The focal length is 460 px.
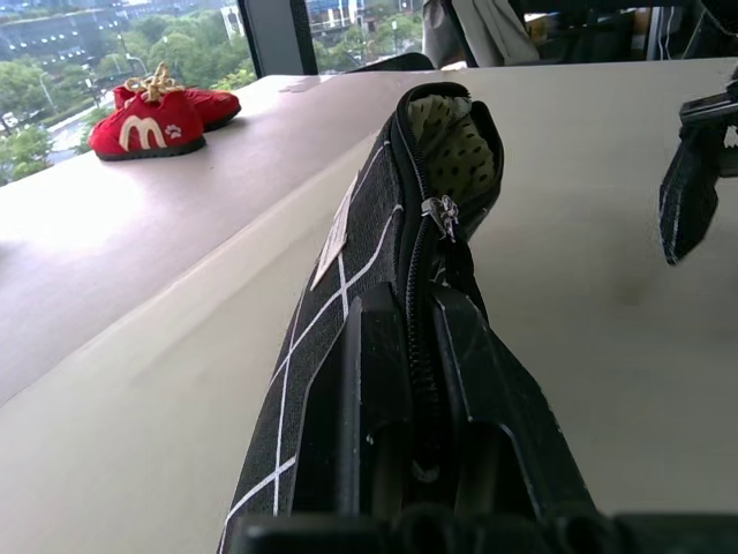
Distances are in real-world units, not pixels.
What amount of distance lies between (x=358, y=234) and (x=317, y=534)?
9.6 centimetres

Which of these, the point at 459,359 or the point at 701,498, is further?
the point at 701,498

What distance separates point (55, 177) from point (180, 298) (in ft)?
1.138

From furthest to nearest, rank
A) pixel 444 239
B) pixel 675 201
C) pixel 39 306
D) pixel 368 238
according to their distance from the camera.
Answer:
pixel 39 306 → pixel 675 201 → pixel 368 238 → pixel 444 239

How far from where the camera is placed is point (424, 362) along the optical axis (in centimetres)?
7.3

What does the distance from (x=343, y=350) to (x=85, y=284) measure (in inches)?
10.49

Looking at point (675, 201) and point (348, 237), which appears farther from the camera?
point (675, 201)

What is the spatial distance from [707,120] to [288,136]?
374mm

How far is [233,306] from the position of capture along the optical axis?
0.242 meters

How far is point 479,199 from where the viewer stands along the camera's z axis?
0.154 metres

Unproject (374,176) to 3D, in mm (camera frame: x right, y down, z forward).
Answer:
(3, -33, 145)

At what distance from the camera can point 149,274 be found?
27.9 cm

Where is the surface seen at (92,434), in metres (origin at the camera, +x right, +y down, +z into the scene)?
(-0.111, 0.063, 0.184)

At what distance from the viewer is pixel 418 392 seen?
0.228ft

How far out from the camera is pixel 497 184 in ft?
0.520

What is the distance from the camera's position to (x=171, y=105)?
457 millimetres

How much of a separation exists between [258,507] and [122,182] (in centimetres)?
41.6

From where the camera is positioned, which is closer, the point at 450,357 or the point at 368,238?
the point at 450,357

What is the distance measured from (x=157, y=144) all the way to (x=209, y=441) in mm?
389

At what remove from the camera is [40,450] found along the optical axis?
0.589 feet

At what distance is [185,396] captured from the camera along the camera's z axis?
19.5 centimetres

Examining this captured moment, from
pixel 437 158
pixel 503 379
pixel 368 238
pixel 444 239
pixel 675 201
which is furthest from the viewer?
pixel 675 201

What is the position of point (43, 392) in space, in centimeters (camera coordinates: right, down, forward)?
(-14.7, 5.2, 20.6)
